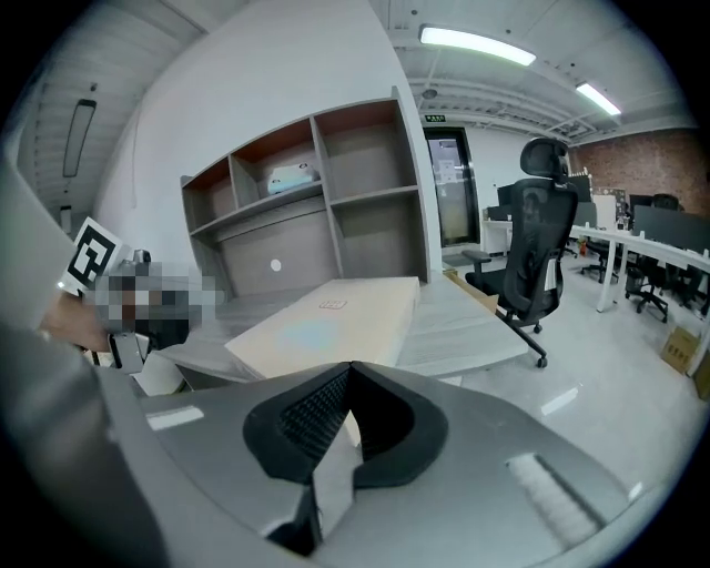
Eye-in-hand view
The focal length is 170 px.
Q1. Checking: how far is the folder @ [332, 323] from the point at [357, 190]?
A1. 46.9 cm

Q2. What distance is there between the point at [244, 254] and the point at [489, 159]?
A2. 402.3 cm

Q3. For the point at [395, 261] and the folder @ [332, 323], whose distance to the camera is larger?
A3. The point at [395, 261]

